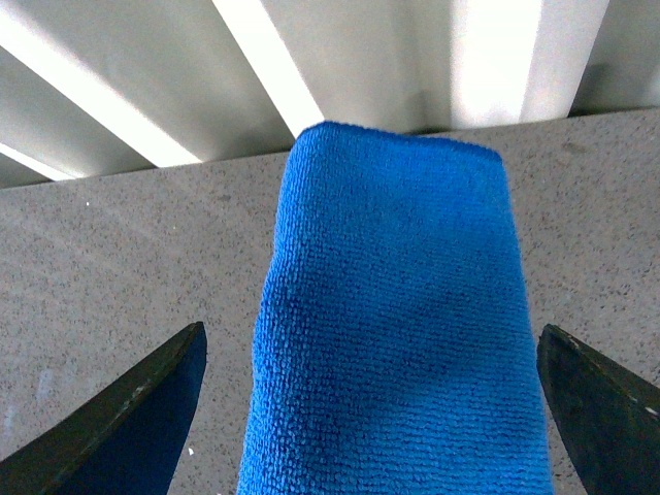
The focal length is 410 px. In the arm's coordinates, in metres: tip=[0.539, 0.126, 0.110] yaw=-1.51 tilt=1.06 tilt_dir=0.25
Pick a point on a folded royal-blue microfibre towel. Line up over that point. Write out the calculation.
Folded royal-blue microfibre towel: pixel (392, 258)
Spot straight below the gripper: (393, 374)
Offset right in the image ≈ 0.003 m
Offset up in the image ≈ 0.043 m
Image right, in the arm's axes = (cos(yaw), sin(yaw)) = (cos(-1.51), sin(-1.51)) = (0.061, -0.998)
Image up, in the arm's axes = (-sin(yaw), cos(yaw)) = (0.998, 0.061)
Move = offset right × image right + offset up × image up = 0.003 × (0.061, -0.998) + 0.043 × (0.998, 0.061) = (0.043, 0.000) m
Target = tip + move = (0.539, 0.126) + (0.043, 0.000) = (0.582, 0.126) m
Length of the move = √(0.043² + 0.000²) = 0.043 m
Lined up before the move (within 0.02 m)? 0.043 ≥ 0.02, so no
